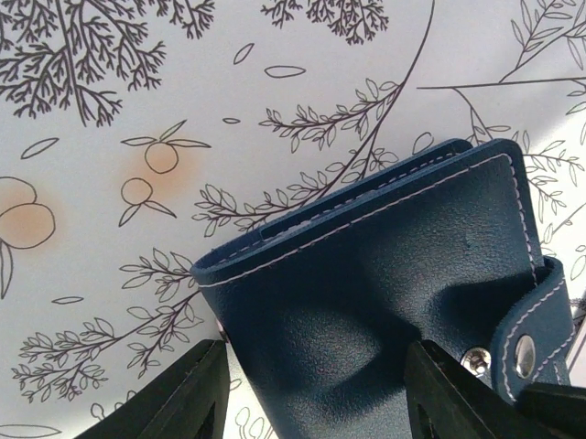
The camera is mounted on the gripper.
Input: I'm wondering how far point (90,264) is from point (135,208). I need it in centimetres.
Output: Roughly 1.6 cm in a straight line.
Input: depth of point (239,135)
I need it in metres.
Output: I'd say 0.089 m.
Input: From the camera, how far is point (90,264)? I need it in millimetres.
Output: I'd estimate 87 mm.
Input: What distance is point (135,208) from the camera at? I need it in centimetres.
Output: It's 8.7 cm away.
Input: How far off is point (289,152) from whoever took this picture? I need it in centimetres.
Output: It's 9.2 cm away.
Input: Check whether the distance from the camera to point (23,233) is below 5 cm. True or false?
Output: false
